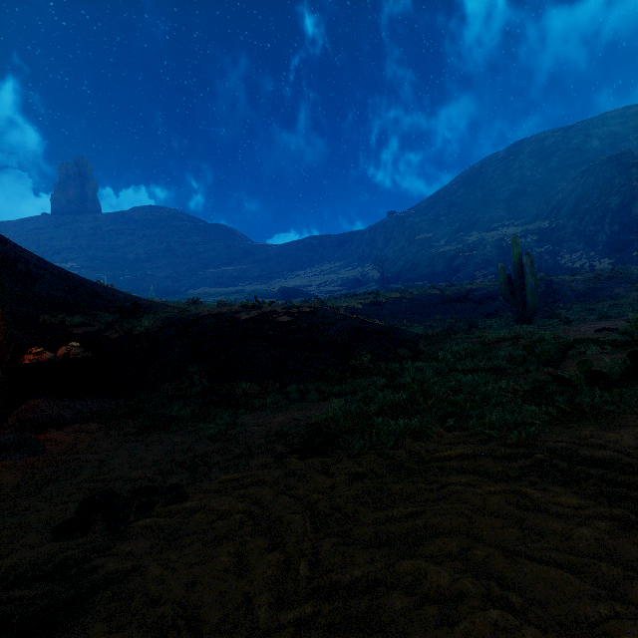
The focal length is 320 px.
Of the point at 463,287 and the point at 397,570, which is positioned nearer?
the point at 397,570

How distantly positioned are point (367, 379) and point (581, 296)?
2022cm

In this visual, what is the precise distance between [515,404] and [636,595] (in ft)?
7.84

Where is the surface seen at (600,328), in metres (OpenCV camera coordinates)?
(6.99, 0.24, 7.92)

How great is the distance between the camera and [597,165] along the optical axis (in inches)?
1925

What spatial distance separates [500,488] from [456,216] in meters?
78.3

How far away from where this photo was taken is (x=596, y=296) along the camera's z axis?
19.2 m

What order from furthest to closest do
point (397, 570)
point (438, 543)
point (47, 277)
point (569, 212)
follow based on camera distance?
point (569, 212) → point (47, 277) → point (438, 543) → point (397, 570)

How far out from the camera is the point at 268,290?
62.5 metres

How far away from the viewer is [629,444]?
2.13 meters

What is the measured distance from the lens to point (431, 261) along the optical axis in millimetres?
54719

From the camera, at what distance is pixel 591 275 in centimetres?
2231

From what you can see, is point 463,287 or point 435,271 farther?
point 435,271

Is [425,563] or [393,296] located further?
[393,296]

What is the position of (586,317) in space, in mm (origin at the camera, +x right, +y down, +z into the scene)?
(11550, -65, 13766)

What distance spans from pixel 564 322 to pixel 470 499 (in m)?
12.0

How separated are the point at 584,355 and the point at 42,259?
596 inches

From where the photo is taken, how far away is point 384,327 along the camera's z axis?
10.0 metres

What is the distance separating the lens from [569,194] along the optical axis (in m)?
49.7

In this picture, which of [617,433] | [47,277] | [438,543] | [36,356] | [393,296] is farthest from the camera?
[393,296]

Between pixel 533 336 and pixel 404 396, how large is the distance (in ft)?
17.3

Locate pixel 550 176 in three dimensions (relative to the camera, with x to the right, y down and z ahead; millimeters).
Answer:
(44570, -27317, 61344)

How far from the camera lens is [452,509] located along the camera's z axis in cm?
168
